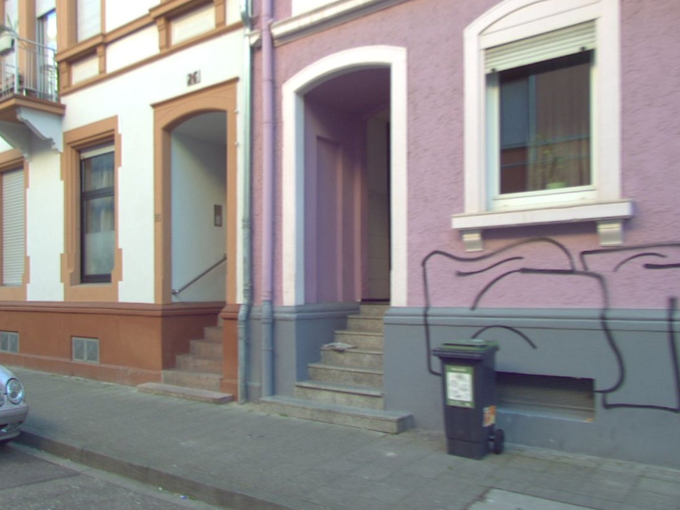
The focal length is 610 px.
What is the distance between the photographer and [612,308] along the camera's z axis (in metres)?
5.16

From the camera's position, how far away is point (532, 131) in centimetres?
634

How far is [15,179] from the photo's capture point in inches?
446

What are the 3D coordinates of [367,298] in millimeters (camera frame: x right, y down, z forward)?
(343, 560, 8145)

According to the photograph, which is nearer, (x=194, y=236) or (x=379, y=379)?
(x=379, y=379)

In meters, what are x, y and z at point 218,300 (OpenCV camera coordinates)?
(-1.89, 0.69, 9.31)

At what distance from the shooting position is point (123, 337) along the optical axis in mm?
8770

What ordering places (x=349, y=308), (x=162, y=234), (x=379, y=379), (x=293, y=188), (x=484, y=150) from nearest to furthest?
(x=484, y=150) < (x=379, y=379) < (x=293, y=188) < (x=349, y=308) < (x=162, y=234)

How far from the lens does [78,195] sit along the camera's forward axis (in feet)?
32.8

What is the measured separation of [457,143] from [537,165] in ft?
5.24

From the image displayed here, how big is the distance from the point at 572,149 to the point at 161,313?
5414mm

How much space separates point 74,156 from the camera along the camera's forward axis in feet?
32.8

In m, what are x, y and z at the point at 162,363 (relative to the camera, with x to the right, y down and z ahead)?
(-2.48, 1.47, 8.28)

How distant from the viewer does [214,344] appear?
874 centimetres

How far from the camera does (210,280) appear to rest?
9.19 m

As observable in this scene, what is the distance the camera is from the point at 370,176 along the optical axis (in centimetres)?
848

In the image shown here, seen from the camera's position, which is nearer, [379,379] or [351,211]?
[379,379]

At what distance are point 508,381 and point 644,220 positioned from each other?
1664 mm

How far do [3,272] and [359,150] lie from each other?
7797mm

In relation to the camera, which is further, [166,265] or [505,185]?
[166,265]

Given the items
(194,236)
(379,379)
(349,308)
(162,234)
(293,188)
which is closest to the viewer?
(379,379)

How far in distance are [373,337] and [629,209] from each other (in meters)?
3.14

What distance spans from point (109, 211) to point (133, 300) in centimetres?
212
